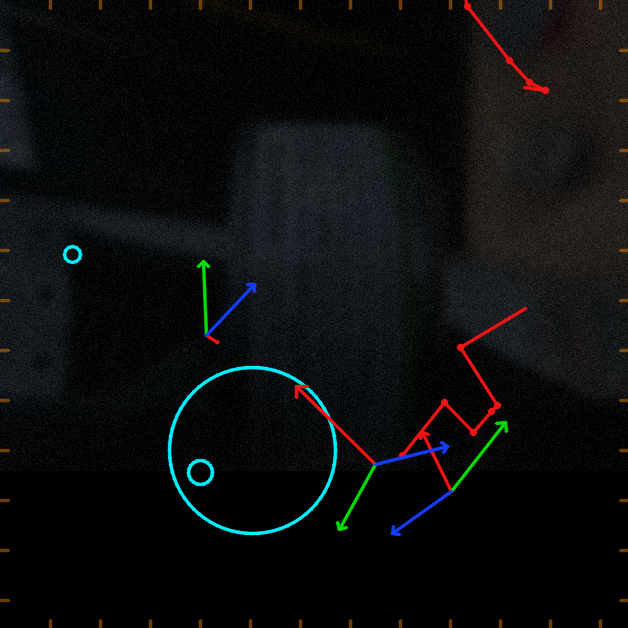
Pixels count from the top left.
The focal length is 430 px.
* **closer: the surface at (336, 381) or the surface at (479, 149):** surface at (336, 381)
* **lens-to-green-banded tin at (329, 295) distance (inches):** 2.7
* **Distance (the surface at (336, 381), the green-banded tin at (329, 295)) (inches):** 0.5
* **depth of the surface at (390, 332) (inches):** 2.7
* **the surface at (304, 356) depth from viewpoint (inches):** 2.6
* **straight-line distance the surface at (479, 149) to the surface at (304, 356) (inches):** 21.6
